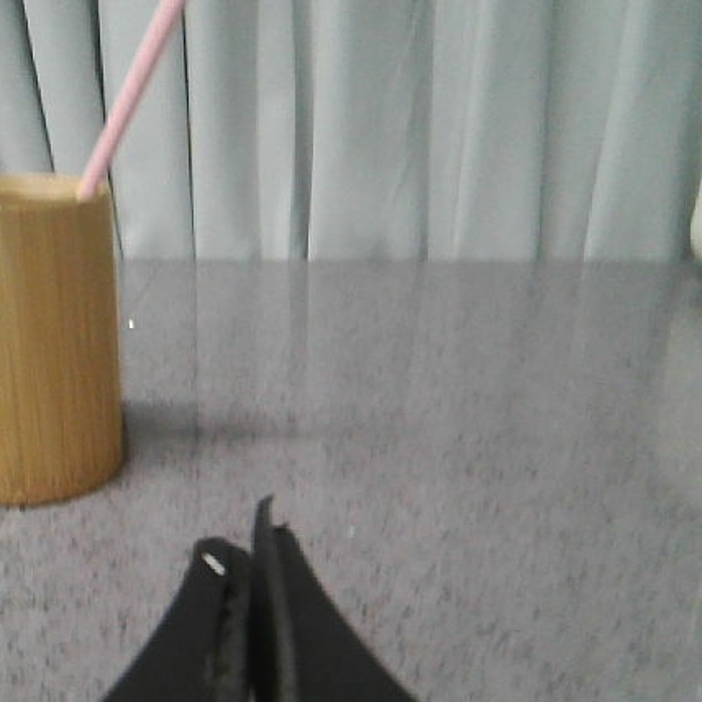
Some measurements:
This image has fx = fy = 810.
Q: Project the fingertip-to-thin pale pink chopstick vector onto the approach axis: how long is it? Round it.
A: 24 centimeters.
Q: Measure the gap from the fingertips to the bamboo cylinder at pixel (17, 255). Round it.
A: 23 centimeters.
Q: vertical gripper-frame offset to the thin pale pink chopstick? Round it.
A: Up by 8 centimeters.
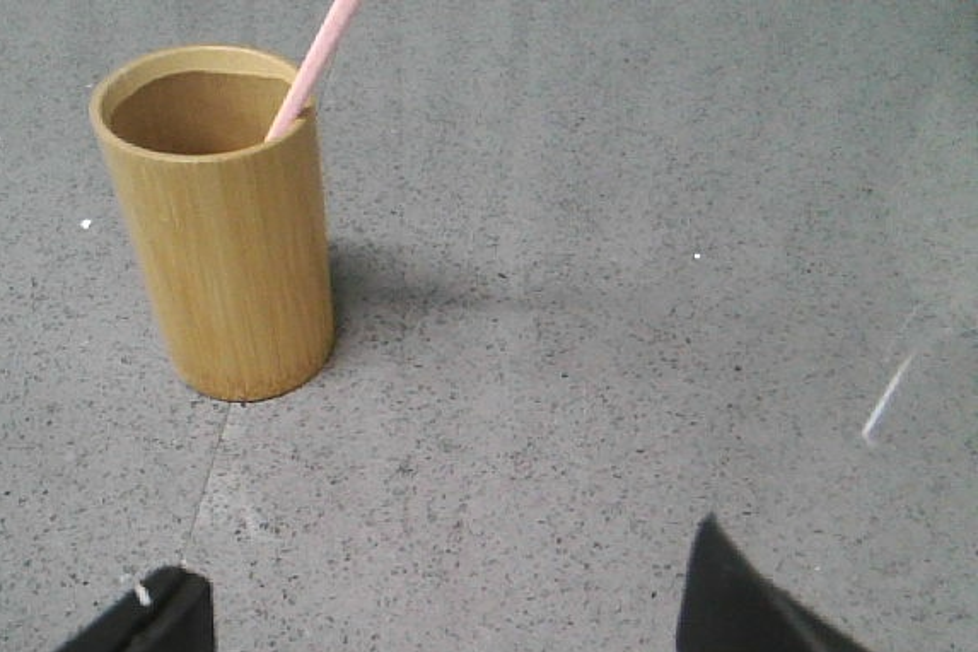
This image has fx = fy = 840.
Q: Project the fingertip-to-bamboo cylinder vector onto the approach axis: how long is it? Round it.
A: 21 centimeters.
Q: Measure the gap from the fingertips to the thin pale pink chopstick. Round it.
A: 24 centimeters.
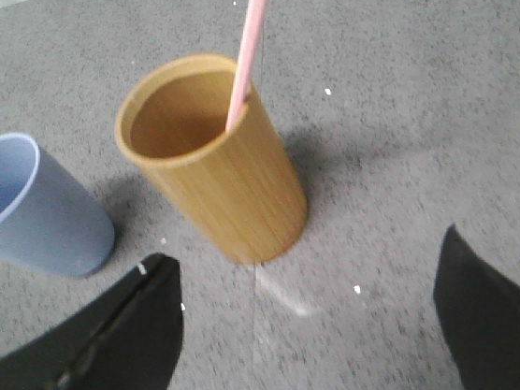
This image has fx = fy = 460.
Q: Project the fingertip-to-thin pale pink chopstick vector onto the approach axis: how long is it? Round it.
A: 11 centimeters.
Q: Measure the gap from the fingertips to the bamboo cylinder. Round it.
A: 15 centimeters.
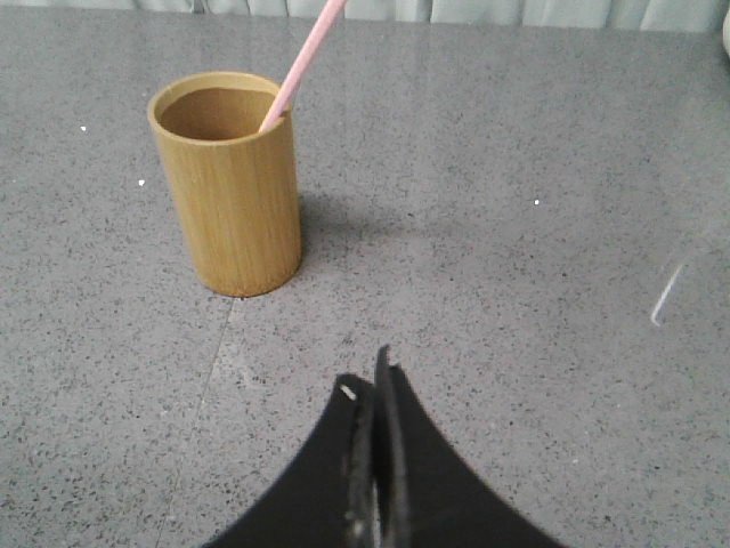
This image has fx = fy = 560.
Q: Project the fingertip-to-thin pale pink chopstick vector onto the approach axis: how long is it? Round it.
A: 21 centimeters.
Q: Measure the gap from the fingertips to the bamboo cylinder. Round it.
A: 23 centimeters.
